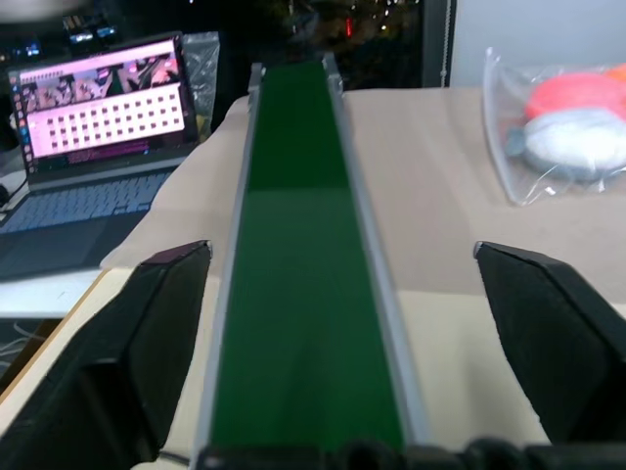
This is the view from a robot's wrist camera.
How much distance separates the camera from point (77, 140)? In cm, please. Roughly is fine.
63
Next, the distance between point (541, 238) and point (568, 164). In cm, please. Roughly is fine.
8
Is point (101, 313) nearer to the camera than point (243, 263), or the other way round?
point (101, 313)
Estimate the camera's range to point (568, 164). In cm, please. Roughly is fine.
32
point (541, 238) further than 20 cm from cam
Yes.
Say whether point (459, 410) is located less than 8.4 cm from the camera that shot this.
No.
